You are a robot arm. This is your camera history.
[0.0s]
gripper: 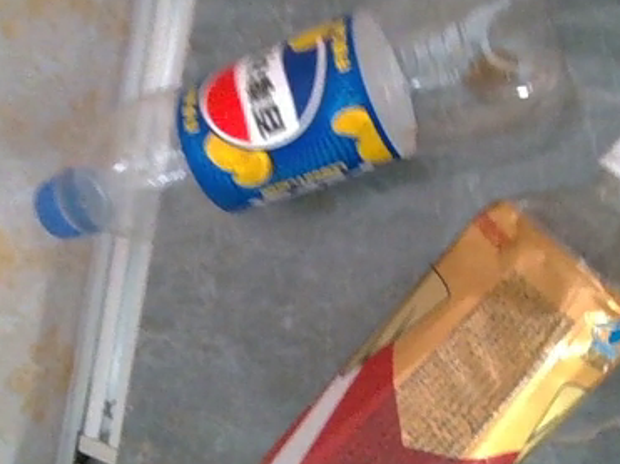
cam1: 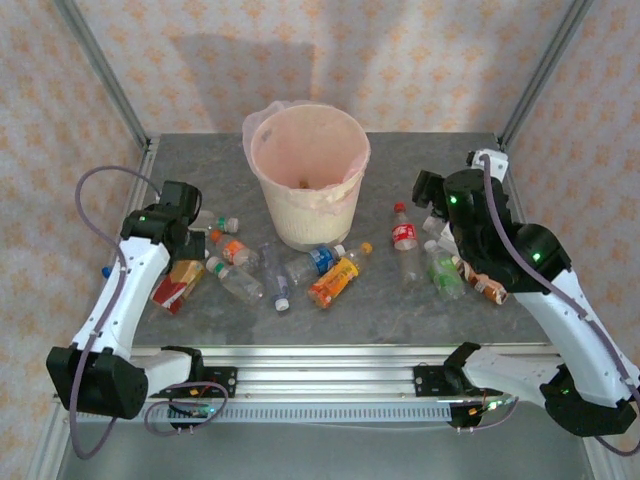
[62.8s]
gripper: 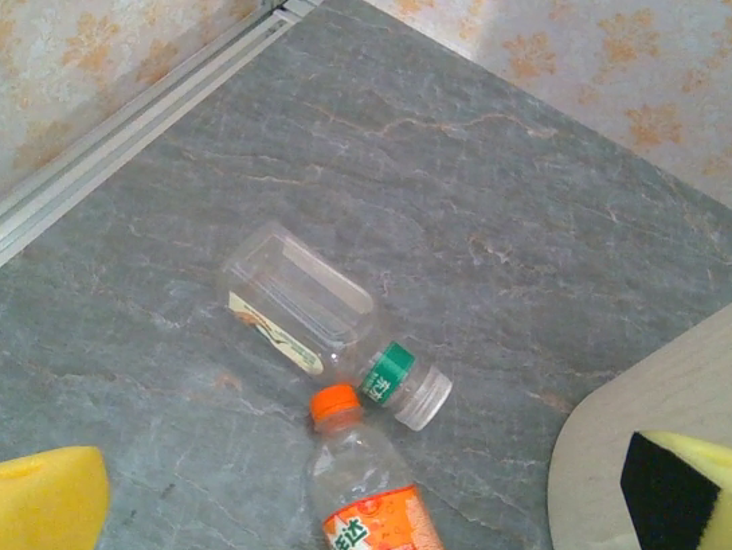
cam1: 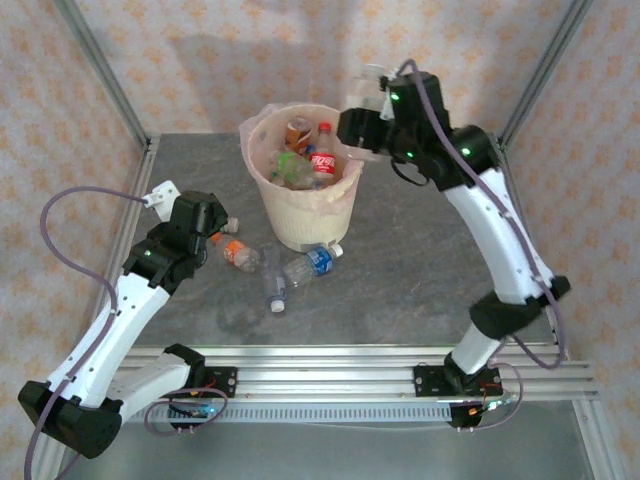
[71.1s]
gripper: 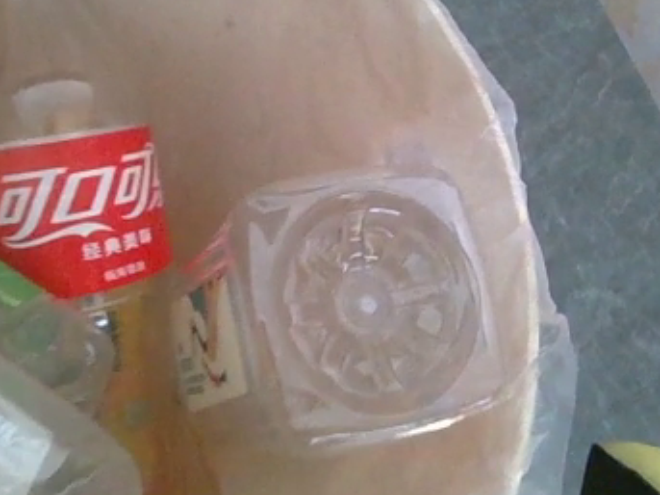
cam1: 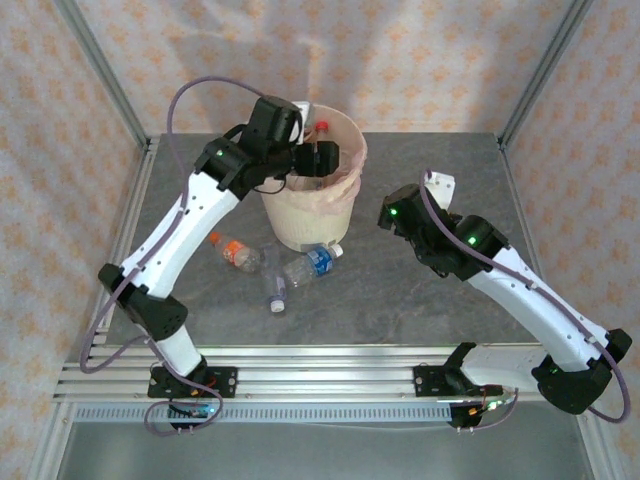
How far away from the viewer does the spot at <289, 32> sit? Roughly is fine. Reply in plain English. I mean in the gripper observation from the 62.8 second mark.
Along the camera's viewing axis, the spot at <289, 32> is 53 cm out.

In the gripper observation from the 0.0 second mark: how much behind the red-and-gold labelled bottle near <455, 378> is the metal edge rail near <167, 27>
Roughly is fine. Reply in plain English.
The camera's distance to the metal edge rail near <167, 27> is greater than its distance to the red-and-gold labelled bottle near <455, 378> by 15 cm.

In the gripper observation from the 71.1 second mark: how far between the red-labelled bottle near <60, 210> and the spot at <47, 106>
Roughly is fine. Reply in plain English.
In the real scene, the red-labelled bottle near <60, 210> and the spot at <47, 106> are separated by 3 cm, point to point.

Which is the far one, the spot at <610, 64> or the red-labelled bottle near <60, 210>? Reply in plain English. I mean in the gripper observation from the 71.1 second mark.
Measured from the camera, the farther of the spot at <610, 64> and the red-labelled bottle near <60, 210> is the spot at <610, 64>.

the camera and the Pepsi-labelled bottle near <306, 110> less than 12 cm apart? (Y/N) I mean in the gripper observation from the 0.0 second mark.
N

